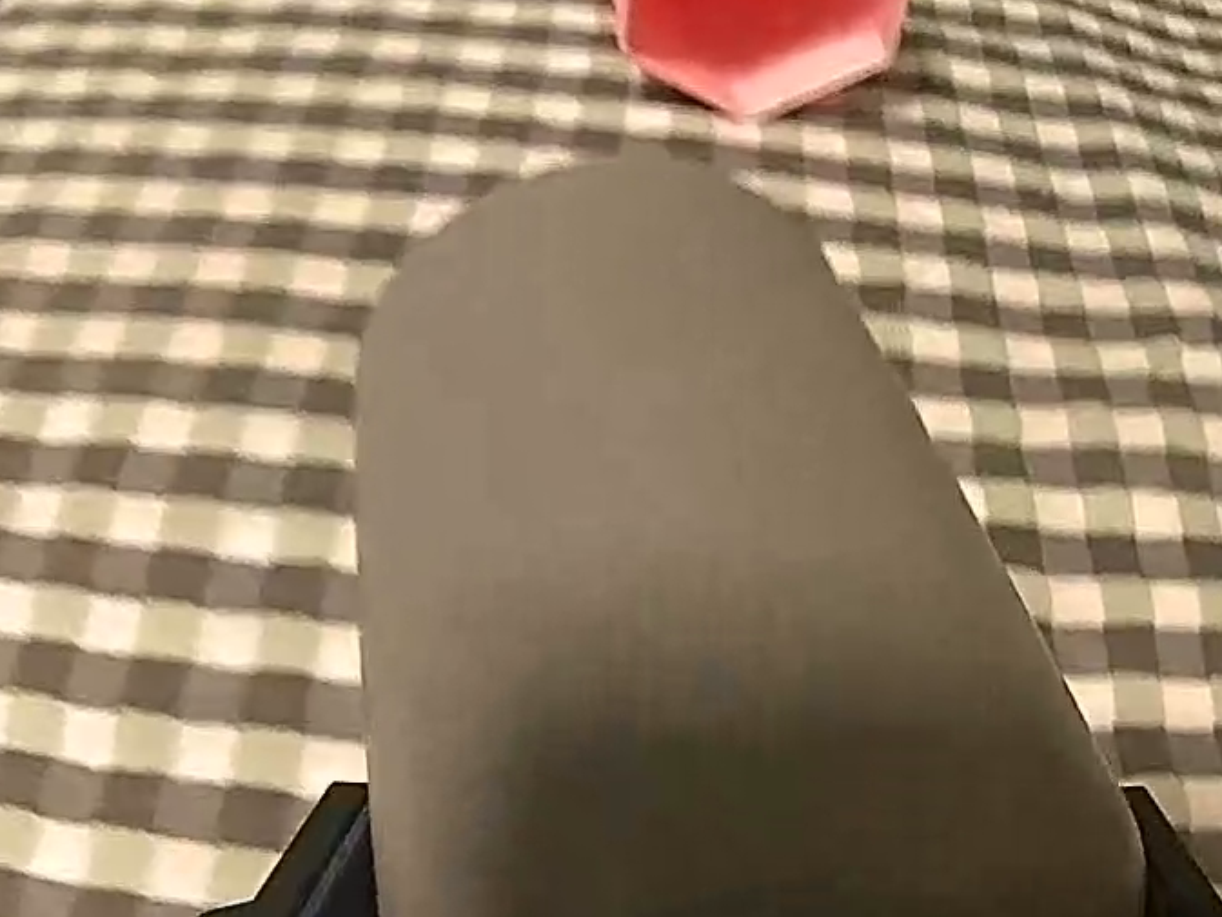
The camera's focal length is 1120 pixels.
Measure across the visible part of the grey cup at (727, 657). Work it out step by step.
Actual span ≈ 5.8 cm
Opposite edges: (363, 710), (1028, 615)
Span in the image = √((1028 − 363)² + (710 − 615)²) = 672 px
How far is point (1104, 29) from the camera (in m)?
0.296
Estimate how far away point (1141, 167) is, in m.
0.259
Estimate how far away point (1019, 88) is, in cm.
27.1
